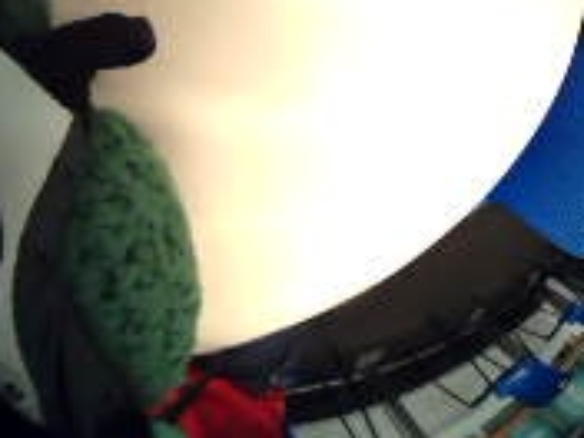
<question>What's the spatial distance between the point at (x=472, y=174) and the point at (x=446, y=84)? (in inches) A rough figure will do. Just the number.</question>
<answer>3</answer>
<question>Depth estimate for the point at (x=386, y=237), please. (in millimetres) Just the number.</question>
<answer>149</answer>
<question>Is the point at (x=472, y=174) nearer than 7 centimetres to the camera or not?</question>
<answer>Nope</answer>
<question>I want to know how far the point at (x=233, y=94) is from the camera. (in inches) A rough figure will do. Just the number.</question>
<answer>4</answer>
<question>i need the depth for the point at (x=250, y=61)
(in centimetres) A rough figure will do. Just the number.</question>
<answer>9</answer>
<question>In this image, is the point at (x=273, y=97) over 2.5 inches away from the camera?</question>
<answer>Yep</answer>
